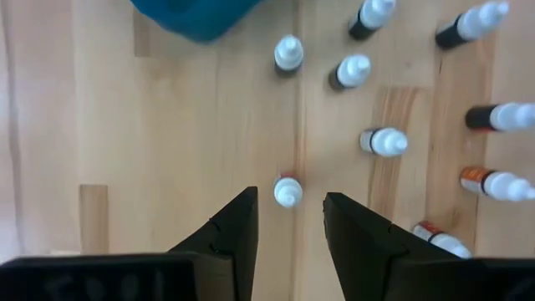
Query: Would the small white-capped bottle seen at (383, 141) appear on the right or left if this photo were shown mirrored?
Result: left
Query: To check whether a tray fits between them, you run a ruler from the small white-capped bottle seen at (383, 141) toward the small white-topped bottle seen at (288, 48). Which way in the picture does it point, left or right?
Result: left
